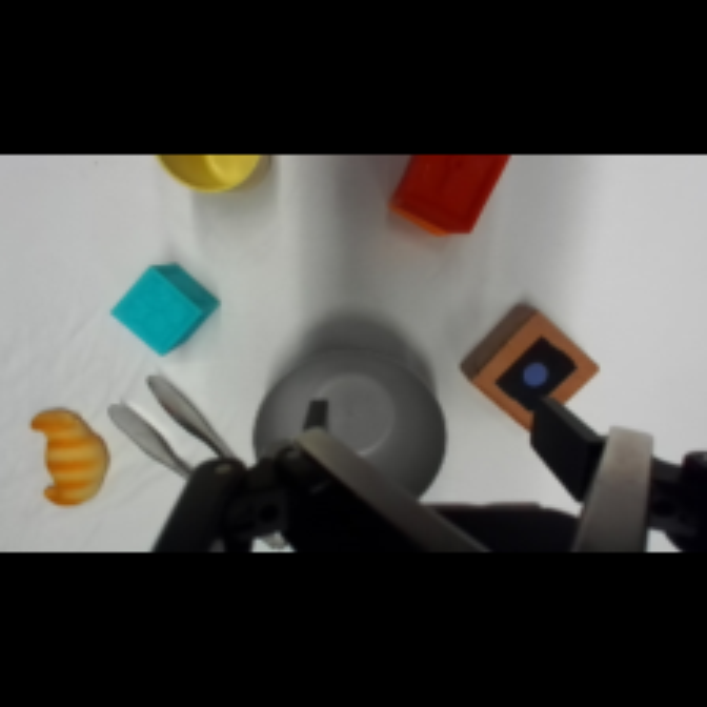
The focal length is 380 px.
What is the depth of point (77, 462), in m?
0.387
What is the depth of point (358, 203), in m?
0.352
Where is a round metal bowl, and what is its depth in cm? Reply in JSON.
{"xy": [351, 415], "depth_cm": 39.9}
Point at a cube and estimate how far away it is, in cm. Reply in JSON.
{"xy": [165, 307], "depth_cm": 32.3}
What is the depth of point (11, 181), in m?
0.340
